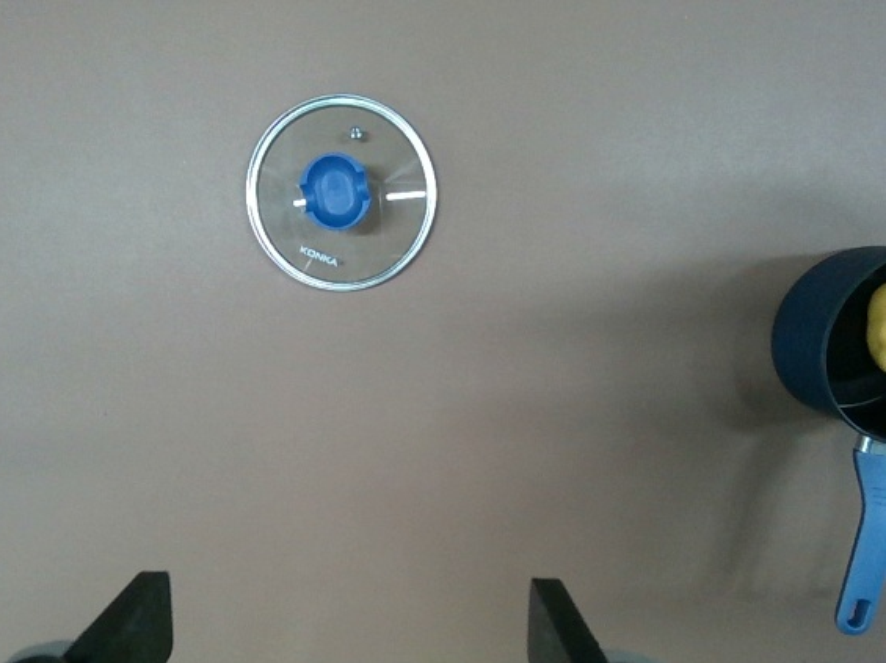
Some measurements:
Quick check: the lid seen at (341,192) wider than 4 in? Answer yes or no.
yes
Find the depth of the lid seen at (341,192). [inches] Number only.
19.9
